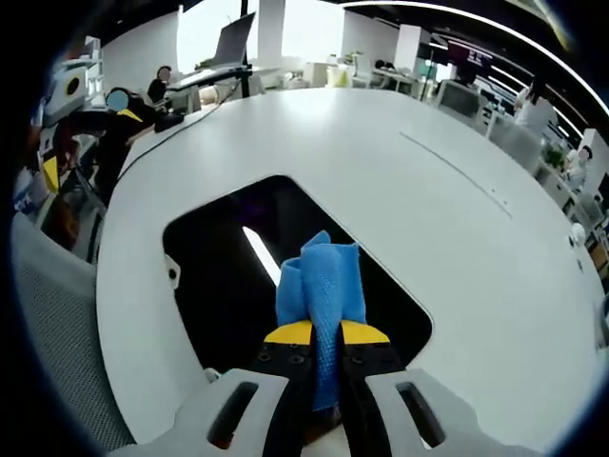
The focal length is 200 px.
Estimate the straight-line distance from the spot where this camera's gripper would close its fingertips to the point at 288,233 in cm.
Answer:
8.1

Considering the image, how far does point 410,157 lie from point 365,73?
350.4cm

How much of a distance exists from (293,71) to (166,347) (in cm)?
517.8

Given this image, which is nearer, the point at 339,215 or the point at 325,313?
the point at 325,313

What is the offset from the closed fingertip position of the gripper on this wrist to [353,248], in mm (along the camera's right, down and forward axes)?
(16, -44, 22)

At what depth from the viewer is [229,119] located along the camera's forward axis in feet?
1.241

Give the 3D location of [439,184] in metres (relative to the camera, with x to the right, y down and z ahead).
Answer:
(0.183, -0.074, 0.256)

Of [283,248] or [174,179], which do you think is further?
[174,179]

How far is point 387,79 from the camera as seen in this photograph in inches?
103.18

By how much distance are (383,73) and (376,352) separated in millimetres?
3952

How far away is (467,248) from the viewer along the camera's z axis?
183 mm

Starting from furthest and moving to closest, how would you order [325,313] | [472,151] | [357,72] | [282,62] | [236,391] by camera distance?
1. [282,62]
2. [357,72]
3. [472,151]
4. [325,313]
5. [236,391]

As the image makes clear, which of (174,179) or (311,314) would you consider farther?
(174,179)

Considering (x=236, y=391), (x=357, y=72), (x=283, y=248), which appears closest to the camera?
(x=236, y=391)

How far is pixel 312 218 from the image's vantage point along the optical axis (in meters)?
0.188

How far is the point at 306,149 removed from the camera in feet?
0.928

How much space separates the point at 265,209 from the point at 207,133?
11.13 inches

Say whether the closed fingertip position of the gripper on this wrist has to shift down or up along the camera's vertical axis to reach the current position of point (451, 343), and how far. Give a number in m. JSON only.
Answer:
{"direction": "down", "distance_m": 0.035}

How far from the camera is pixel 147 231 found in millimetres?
170

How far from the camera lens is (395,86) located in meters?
2.712

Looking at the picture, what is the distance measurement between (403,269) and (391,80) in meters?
3.934

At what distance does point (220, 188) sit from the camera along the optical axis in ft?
0.715

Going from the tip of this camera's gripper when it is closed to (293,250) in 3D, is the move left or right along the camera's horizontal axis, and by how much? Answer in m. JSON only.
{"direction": "left", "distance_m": 0.031}

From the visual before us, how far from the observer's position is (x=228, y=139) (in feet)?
1.002

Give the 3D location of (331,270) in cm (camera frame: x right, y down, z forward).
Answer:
(0.9, 2.3, 12.4)

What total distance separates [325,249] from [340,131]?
0.284 meters

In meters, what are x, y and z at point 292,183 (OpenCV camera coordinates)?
(-0.027, -0.056, 0.220)
